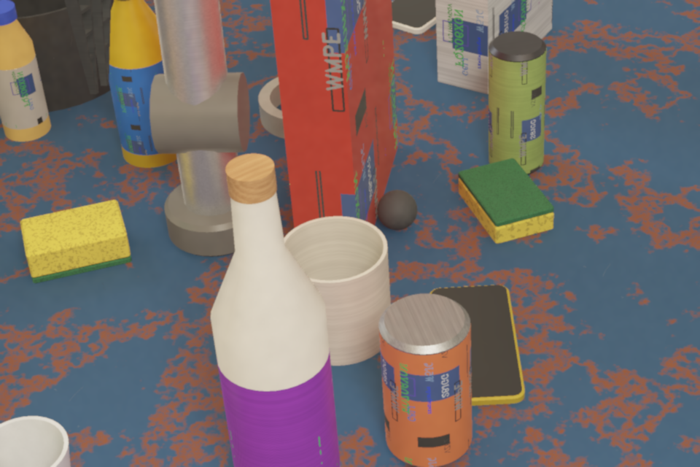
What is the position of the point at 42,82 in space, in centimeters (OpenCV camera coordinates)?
(-32.4, -15.9, 148.8)

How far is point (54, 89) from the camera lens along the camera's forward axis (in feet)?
4.910

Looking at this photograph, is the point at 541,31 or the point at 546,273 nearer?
the point at 546,273

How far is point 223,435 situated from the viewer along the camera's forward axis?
1.105m

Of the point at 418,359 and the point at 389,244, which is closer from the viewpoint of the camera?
the point at 418,359

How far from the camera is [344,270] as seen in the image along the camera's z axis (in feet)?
3.968

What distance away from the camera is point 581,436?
1080 millimetres

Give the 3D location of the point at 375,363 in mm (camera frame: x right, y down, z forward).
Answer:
(21, 106, 1161)

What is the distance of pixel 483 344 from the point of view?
115.9 cm

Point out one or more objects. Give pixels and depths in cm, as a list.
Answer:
- bottle (271, 336): 90.0 cm
- sponge (505, 201): 128.7 cm

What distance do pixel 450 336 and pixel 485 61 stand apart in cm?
53.2

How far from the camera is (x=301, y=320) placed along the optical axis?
906 mm

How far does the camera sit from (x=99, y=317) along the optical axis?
4.035 feet

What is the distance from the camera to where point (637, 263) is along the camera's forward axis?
1244 mm

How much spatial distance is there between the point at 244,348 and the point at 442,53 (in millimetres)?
659

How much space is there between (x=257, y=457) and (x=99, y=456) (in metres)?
0.186

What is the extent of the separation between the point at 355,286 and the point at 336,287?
0.015 meters

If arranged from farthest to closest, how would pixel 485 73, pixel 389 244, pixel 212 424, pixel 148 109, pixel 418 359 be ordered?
pixel 485 73 > pixel 148 109 > pixel 389 244 > pixel 212 424 > pixel 418 359
